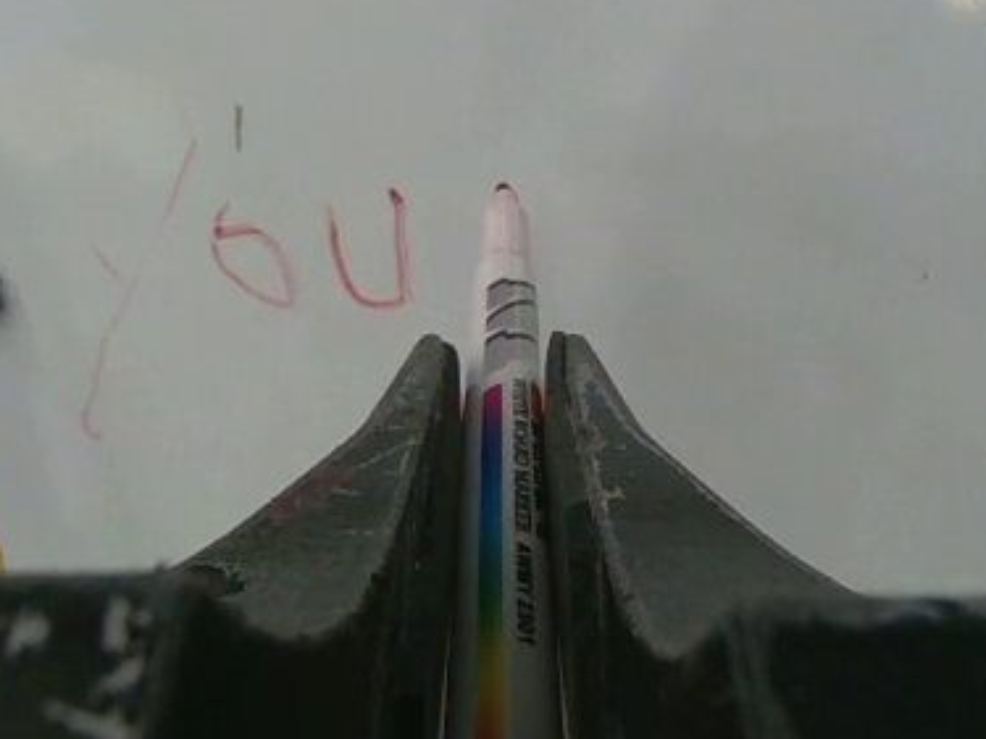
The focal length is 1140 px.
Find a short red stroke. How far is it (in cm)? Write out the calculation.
Pixel: (227, 232)
Edges: (213, 232), (296, 292)
Apparent span = √((296 − 213)² + (292 − 232)²) = 102 px
Physical span ≈ 2.5 cm
Distance from the camera = focal length × physical span / apparent span = 1140 × 2.5 / 102 = 27.9 cm
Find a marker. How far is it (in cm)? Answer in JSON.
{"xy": [498, 727], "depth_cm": 9.0}
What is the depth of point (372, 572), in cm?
7.4
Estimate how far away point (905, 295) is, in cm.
24.0
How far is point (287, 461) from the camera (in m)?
0.289
